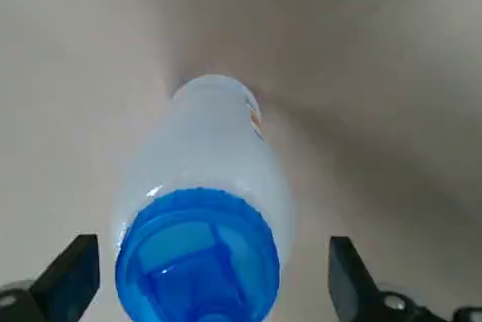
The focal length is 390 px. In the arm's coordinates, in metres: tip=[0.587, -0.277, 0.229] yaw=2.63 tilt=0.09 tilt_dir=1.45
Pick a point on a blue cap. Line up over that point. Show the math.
Blue cap: at (197, 262)
Where the gripper would land: (216, 242)
Error right in the picture ≈ -0.006 m
Error up in the picture ≈ 0.004 m
Picture right, in the arm's axes = (cos(yaw), sin(yaw)) = (cos(2.63), sin(2.63)) = (-0.872, 0.490)
Picture up, in the arm's axes = (-sin(yaw), cos(yaw)) = (-0.490, -0.872)
Move = error right × picture right + error up × picture up = -0.006 × (-0.872, 0.490) + 0.004 × (-0.490, -0.872) = (0.003, -0.006) m
Target = tip + move = (0.587, -0.277) + (0.003, -0.006) = (0.590, -0.283) m
Distance to move = √(0.003² + (-0.006)²) = 0.007 m
Lined up to begin with (within 0.02 m)? 0.007 < 0.02, so yes
